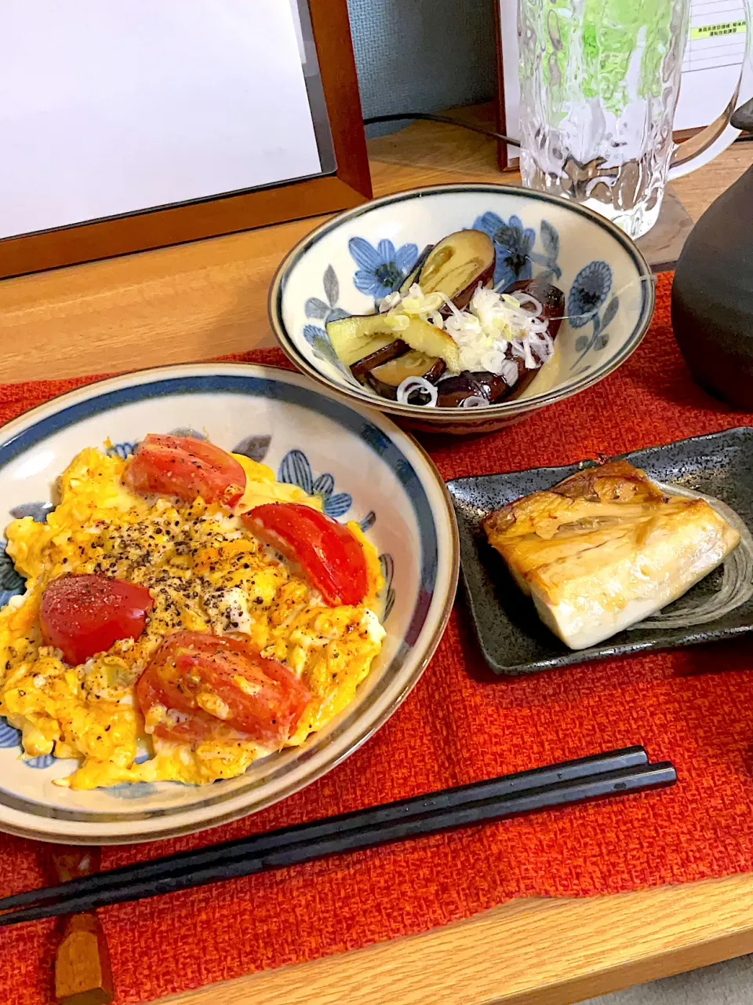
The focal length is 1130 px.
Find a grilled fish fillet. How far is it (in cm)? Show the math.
Location: (606, 549)
Opposite edges: (504, 559), (739, 539)
Size in the image = sqrt((739 - 504)**2 + (559 - 539)**2) = 236 px
Actual size ~ 8.6 cm
Depth = focal length * actual size / size in the image = 1130 * 8.6 / 236 = 41.2 cm
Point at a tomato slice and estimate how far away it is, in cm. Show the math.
Location: (220, 689)
Opposite edges: (143, 674), (304, 707)
Size in the image = sqrt((304 - 143)**2 + (707 - 674)**2) = 164 px
Actual size ~ 5.6 cm
Depth = focal length * actual size / size in the image = 1130 * 5.6 / 164 = 38.6 cm
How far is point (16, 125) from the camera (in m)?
0.568
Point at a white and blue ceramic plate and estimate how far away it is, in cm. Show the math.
Location: (522, 254)
Opposite edges: (272, 284), (652, 287)
Size in the image = sqrt((652 - 272)**2 + (287 - 284)**2) = 380 px
Actual size ~ 16.9 cm
Depth = focal length * actual size / size in the image = 1130 * 16.9 / 380 = 50.3 cm
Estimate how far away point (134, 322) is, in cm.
59.9
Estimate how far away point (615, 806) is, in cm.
37.7
